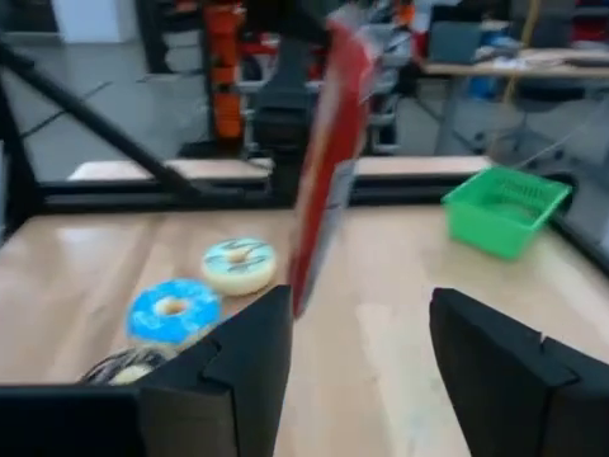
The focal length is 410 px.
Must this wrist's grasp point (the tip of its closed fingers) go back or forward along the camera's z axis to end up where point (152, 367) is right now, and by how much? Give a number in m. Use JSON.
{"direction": "forward", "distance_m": 0.217}

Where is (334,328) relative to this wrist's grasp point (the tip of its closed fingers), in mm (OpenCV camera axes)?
(14, 78, 291)

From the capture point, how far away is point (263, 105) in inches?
20.69

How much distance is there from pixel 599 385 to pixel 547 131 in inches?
142.06

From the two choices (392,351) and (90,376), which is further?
(392,351)

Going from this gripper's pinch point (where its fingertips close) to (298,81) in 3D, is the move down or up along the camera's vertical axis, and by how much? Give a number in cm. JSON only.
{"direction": "up", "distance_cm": 20.7}

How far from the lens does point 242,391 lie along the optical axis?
63 millimetres

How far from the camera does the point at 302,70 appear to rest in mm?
528

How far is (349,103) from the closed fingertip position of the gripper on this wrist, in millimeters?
101

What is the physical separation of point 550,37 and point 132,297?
302.4 cm

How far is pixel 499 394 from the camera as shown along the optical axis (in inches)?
2.79

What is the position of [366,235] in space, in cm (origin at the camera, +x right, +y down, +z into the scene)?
(8.1, 0.9, 54.0)

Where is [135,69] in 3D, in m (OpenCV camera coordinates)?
(-1.741, -1.639, 4.270)

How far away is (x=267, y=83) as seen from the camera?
1.751 ft

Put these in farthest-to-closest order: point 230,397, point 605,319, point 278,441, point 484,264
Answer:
point 484,264
point 605,319
point 278,441
point 230,397

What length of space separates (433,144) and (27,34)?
4.890 m

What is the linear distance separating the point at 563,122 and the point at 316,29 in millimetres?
3716

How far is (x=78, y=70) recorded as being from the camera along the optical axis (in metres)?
4.086

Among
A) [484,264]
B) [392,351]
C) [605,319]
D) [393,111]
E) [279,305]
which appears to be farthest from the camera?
[393,111]

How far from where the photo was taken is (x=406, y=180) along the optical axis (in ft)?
2.103

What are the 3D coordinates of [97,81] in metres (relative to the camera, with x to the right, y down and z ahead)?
(-1.870, -1.323, 3.752)

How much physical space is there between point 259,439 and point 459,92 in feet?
8.389

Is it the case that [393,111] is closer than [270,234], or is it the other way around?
[270,234]

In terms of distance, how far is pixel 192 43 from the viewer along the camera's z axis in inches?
96.05

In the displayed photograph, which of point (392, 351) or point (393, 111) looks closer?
point (392, 351)

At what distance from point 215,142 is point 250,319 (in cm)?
269.6

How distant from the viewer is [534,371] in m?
0.061
